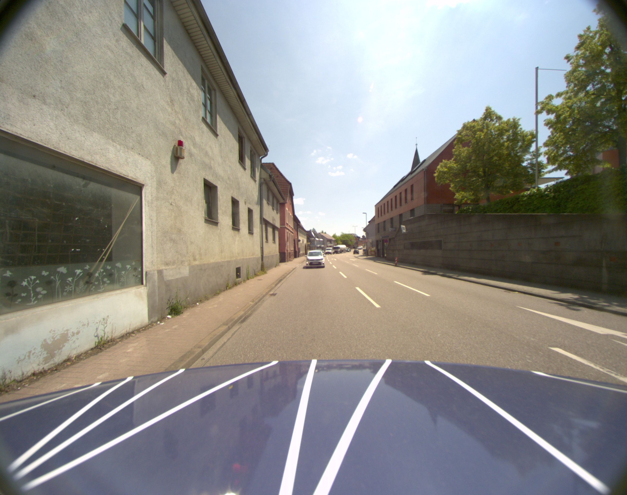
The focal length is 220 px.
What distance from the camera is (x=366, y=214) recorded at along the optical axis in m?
40.9

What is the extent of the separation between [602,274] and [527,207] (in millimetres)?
6487

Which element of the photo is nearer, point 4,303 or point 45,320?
point 4,303

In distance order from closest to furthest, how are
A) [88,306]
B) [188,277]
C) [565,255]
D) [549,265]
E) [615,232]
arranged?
[88,306] < [188,277] < [615,232] < [565,255] < [549,265]

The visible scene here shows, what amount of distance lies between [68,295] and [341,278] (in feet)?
35.2

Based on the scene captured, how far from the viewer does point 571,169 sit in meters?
10.8

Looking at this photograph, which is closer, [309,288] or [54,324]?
[54,324]

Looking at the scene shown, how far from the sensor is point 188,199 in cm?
559

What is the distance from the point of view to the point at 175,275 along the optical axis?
492 centimetres

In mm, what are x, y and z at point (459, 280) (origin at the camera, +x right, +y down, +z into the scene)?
(7329, 1543, 11155)

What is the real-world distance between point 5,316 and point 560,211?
16877 mm

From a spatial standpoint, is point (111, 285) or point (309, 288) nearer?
point (111, 285)

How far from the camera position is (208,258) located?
6580 millimetres

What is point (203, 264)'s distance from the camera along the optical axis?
20.4 feet

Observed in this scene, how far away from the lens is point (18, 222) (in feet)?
8.97

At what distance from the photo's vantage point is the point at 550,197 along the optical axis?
1061 cm

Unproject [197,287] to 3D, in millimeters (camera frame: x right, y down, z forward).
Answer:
(-3098, 1003, 5846)

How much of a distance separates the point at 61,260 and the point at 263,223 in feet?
34.8

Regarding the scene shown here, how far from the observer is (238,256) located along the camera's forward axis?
30.1ft

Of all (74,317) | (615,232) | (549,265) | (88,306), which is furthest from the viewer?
(549,265)

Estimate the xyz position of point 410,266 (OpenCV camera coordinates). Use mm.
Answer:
(8436, 1479, 19427)

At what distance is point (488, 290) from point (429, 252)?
8776 mm

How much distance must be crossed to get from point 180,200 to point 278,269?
12137 millimetres
